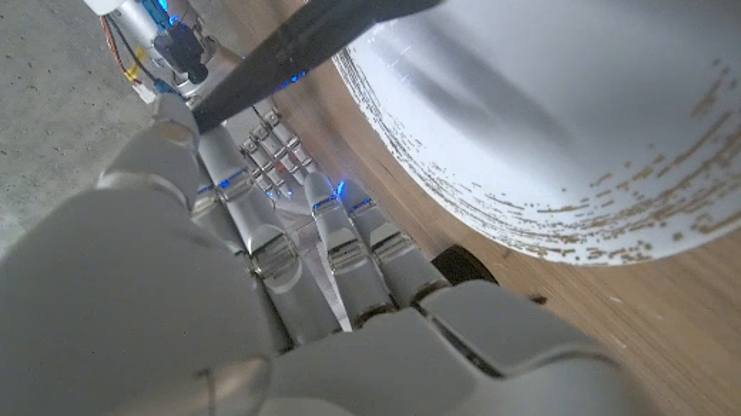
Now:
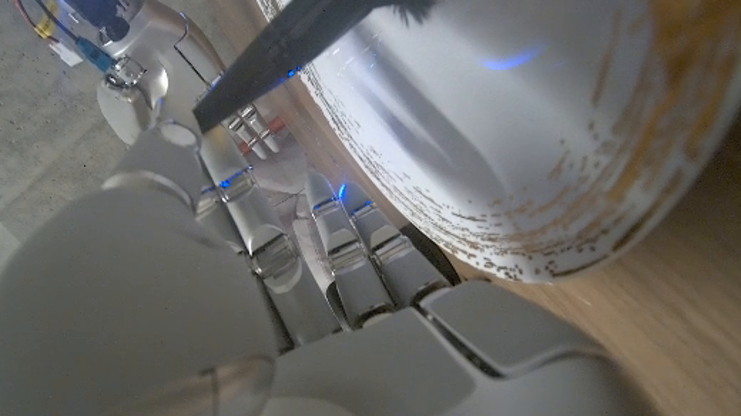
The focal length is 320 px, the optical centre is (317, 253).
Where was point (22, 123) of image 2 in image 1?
[65, 149]
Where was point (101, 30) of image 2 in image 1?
[182, 74]
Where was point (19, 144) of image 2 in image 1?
[60, 169]
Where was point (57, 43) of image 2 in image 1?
[140, 84]
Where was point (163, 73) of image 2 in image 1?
hidden
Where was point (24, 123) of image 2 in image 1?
[68, 149]
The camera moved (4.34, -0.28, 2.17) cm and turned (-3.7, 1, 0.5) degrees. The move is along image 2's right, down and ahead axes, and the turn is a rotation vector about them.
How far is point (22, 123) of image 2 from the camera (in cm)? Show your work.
In image 1: (65, 149)
Lens distortion: small, but non-square pixels can throw off triangulation
Depth ≈ 70.8 cm
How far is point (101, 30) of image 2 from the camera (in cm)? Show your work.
In image 1: (182, 74)
Lens distortion: small, but non-square pixels can throw off triangulation
Depth ≈ 25.0 cm
